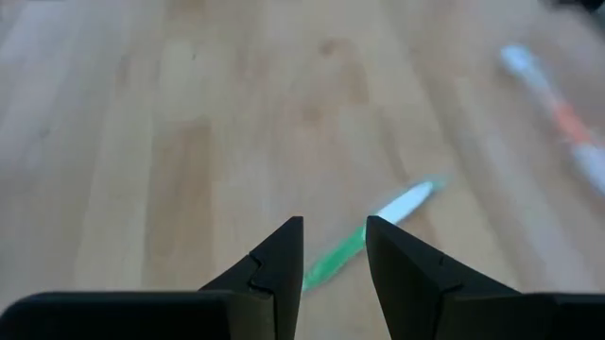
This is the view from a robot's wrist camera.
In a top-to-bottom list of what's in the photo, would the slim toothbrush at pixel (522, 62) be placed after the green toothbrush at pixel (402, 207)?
no
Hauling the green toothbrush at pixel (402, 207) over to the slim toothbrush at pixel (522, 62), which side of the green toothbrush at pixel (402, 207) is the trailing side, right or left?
left
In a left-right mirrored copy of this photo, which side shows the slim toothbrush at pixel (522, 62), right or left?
left
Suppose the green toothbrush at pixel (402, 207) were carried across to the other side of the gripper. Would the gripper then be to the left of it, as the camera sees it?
no
